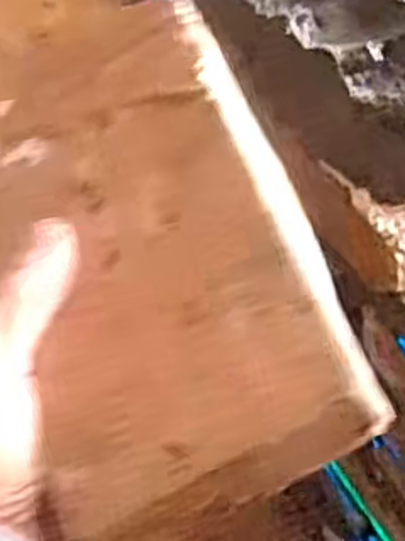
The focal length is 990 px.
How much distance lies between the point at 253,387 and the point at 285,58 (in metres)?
0.245

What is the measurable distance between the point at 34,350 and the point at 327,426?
3.94 inches

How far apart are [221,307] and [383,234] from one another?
156 millimetres

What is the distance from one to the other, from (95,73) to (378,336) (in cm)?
21.8

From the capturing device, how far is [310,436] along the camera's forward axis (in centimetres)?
30.5

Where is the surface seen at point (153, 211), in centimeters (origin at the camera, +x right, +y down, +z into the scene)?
(-1.7, -2.0, 34.4)

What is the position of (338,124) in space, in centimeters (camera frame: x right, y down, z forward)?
(6.6, -7.1, 47.7)

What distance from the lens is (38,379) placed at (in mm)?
329

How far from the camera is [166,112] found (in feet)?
1.166

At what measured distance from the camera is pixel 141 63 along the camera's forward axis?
0.367 m

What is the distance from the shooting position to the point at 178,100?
354 mm

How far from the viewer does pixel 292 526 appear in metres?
0.798

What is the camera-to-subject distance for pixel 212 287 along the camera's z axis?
325 mm

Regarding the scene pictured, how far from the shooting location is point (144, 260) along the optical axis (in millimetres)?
339

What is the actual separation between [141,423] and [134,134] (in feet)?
0.351

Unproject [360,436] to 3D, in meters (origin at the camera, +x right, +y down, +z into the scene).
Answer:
(0.053, 0.056, 0.327)

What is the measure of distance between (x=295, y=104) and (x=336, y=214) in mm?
59

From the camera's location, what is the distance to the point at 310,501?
0.804m
